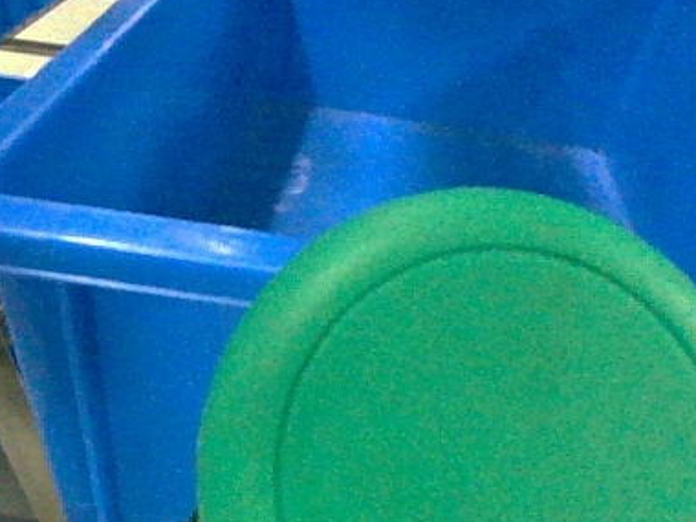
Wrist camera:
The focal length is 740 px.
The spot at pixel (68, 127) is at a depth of 10 in.
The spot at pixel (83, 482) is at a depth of 11 in.
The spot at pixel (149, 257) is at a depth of 7 in.
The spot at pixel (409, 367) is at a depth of 3 in.
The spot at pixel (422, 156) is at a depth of 25 in.
